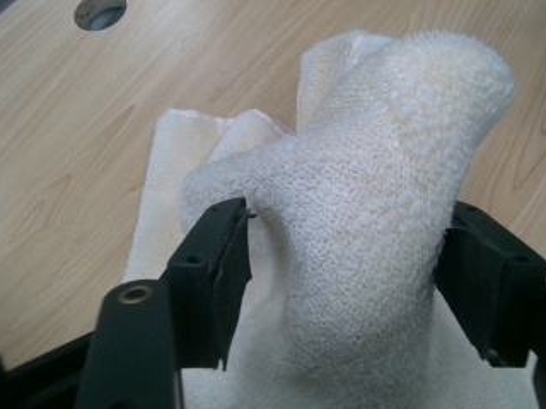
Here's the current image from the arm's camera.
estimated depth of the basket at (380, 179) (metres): Not in frame
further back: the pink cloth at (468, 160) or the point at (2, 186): Pink cloth not found
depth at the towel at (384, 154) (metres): 0.087
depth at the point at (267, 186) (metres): 0.102
